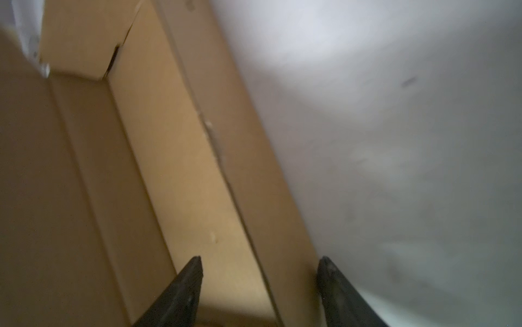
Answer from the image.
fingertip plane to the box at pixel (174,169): 2.2 in
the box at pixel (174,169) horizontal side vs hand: left
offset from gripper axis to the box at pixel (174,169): 2.4 in left; 0.9 in up
